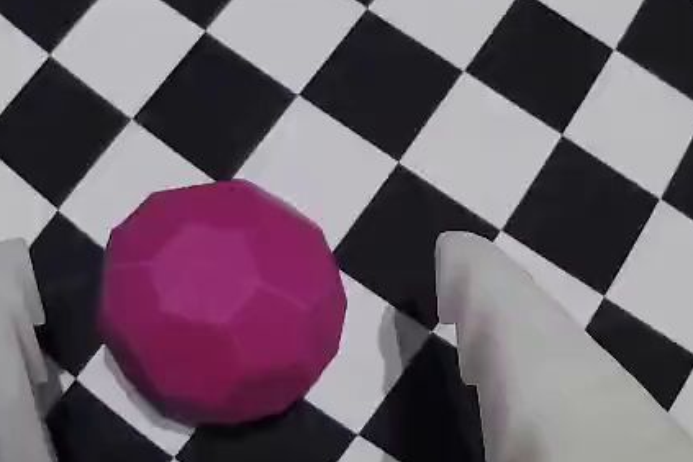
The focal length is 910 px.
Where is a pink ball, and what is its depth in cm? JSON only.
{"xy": [221, 297], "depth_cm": 10.4}
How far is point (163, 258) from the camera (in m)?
0.106
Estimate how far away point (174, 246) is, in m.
0.107
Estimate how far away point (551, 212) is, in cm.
14.3
